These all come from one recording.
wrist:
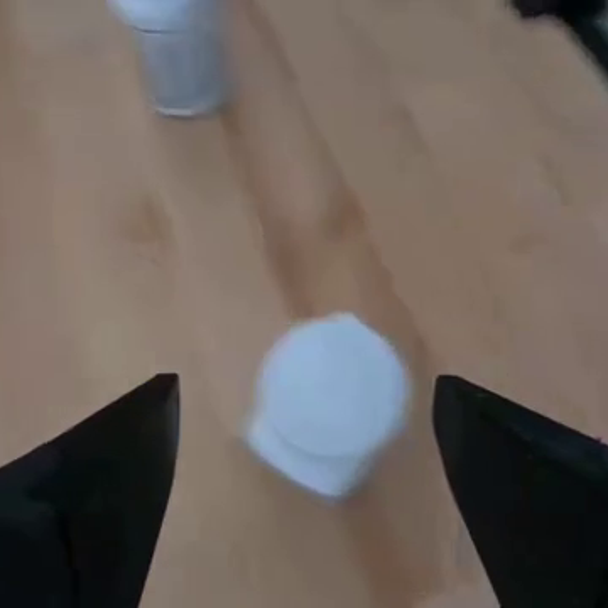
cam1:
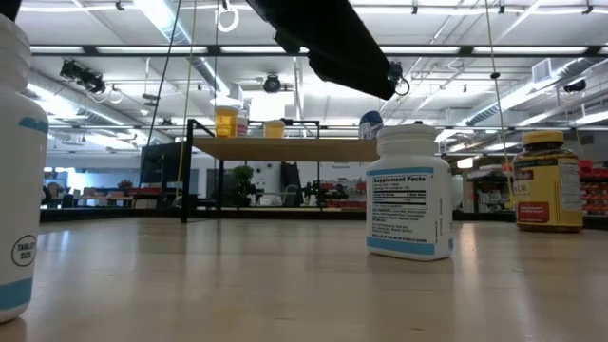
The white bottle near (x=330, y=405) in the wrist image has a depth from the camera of 5.7 inches.
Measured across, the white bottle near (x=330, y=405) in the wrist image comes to 1.6 inches.
